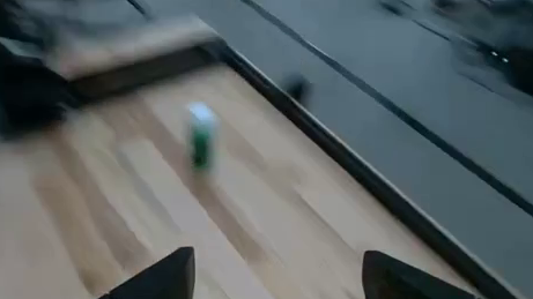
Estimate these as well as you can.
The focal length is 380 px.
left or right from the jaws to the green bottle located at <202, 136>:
Left.
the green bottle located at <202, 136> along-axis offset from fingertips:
403 mm.
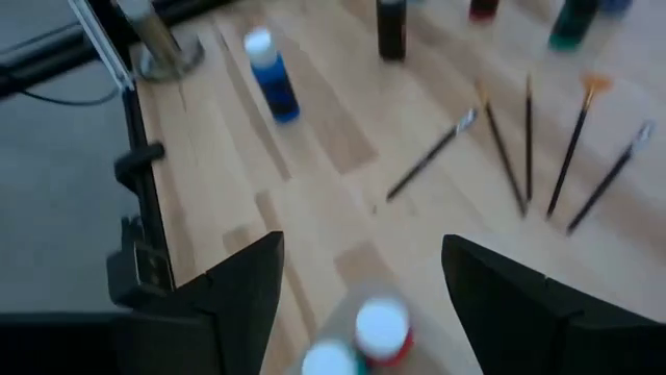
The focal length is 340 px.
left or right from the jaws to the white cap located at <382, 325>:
Right.
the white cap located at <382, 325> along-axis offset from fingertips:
43 mm.
